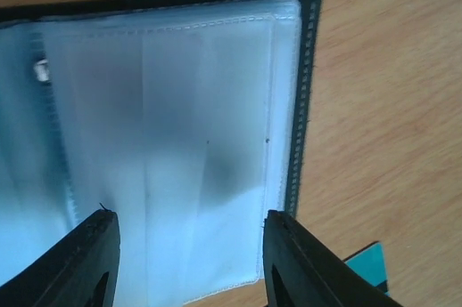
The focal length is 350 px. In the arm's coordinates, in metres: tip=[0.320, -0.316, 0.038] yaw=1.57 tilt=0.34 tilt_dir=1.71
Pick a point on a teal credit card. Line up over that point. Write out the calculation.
Teal credit card: at (367, 263)
Where the gripper would land: (181, 208)
Error right in the image: about 0.104 m
Error up in the image: about -0.075 m
Image right, in the arm's axes = (cos(yaw), sin(yaw)) = (cos(1.57), sin(1.57)) = (0.001, 1.000)
Image up, in the arm's axes = (-sin(yaw), cos(yaw)) = (-1.000, 0.001)
Move = error right * image right + error up * image up = 0.104 * (0.001, 1.000) + (-0.075) * (-1.000, 0.001) = (0.075, 0.104) m
New position = tip + move = (0.320, -0.316) + (0.075, 0.104) = (0.395, -0.212) m
Length of the move = sqrt(0.075^2 + 0.104^2) = 0.128 m
Lined up already (within 0.02 m)? 0.128 >= 0.02, so no
